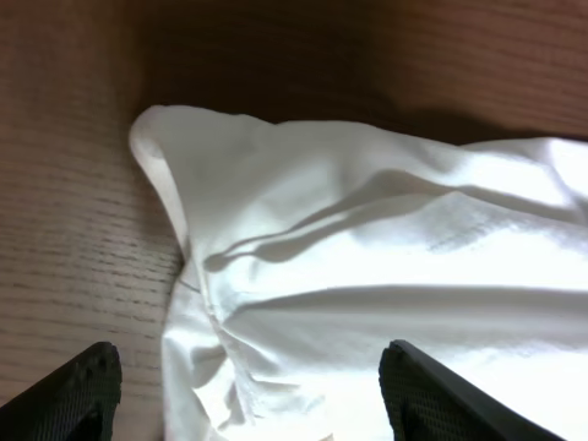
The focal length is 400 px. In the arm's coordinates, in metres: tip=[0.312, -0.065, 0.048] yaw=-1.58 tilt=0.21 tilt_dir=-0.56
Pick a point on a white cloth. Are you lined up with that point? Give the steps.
White cloth: pixel (369, 237)
Going straight down, the gripper lands at: (236, 291)
Offset right in the image: about 0.046 m
Offset up in the image: about 0.016 m
Image right, in the arm's axes = (cos(yaw), sin(yaw)) = (cos(-1.58), sin(-1.58)) = (-0.009, -1.000)
Image up, in the arm's axes = (-sin(yaw), cos(yaw)) = (1.000, -0.009)
Move = offset right * image right + offset up * image up = 0.046 * (-0.009, -1.000) + 0.016 * (1.000, -0.009) = (0.016, -0.046) m
Goal = tip + move = (0.312, -0.065) + (0.016, -0.046) = (0.328, -0.111) m
Length of the move = sqrt(0.016^2 + (-0.046)^2) = 0.049 m
Lined up (within 0.02 m)? 0.049 >= 0.02, so no
